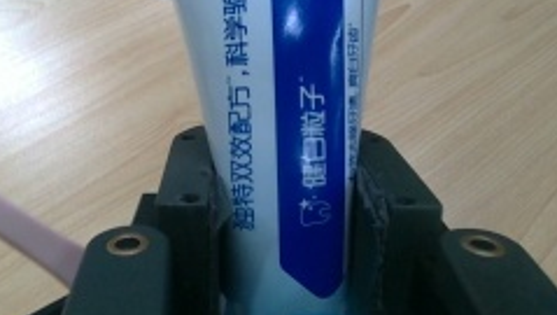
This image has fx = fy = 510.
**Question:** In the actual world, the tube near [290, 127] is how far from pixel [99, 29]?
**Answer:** 0.281 m

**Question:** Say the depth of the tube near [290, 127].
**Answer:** 0.084 m

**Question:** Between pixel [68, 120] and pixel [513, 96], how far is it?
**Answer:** 0.252 m

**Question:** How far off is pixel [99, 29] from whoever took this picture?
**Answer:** 0.326 m

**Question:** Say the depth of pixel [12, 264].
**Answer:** 0.213 m

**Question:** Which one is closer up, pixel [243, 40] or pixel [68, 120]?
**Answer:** Pixel [243, 40]

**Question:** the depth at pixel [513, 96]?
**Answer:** 0.300 m

